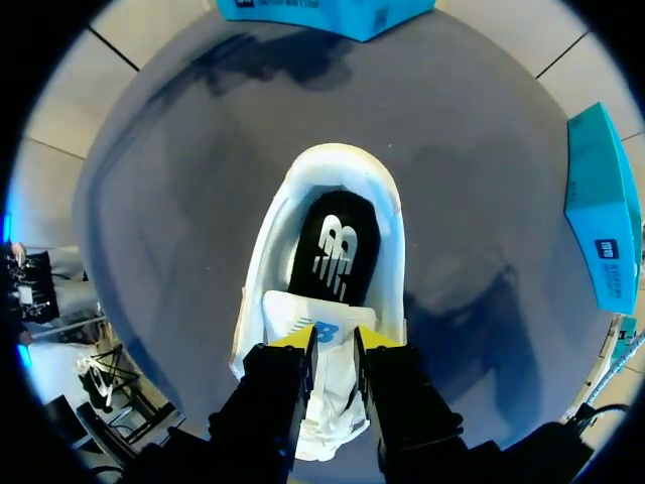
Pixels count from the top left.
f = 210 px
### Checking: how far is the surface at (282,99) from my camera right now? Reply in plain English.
About 19.9 cm from the camera.

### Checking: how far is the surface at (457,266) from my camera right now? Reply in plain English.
About 19.4 cm from the camera.

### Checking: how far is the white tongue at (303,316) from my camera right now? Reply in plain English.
About 10.6 cm from the camera.

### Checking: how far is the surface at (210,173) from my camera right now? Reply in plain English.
About 19.9 cm from the camera.

